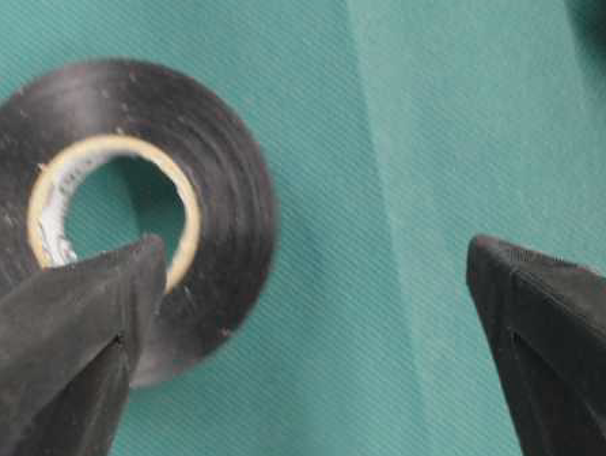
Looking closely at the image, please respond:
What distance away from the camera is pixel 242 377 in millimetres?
203

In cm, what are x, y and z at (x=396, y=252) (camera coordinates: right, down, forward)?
(2.2, 0.6, 20.3)

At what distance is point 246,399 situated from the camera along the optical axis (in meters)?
0.203

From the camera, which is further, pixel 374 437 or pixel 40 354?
pixel 374 437

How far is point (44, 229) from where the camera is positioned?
0.187 metres

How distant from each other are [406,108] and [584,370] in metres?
0.106

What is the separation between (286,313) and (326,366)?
1.6 centimetres

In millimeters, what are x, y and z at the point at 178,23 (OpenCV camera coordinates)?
(-29, -48, 203)

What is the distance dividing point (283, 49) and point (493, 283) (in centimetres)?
8.4

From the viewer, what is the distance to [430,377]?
0.667 feet

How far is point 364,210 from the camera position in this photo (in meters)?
0.203

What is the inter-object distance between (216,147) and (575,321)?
3.73 inches

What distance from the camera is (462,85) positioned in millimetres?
203

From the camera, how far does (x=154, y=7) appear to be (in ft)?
0.666

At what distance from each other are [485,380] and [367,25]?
88 mm

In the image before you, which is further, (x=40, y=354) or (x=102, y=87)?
(x=102, y=87)

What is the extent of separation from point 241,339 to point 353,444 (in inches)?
1.42

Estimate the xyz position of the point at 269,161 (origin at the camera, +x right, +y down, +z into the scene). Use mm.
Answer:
(-8, -16, 203)

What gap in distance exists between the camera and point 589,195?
0.203m

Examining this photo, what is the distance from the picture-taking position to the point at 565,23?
203 mm

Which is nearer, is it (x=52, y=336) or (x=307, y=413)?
(x=52, y=336)
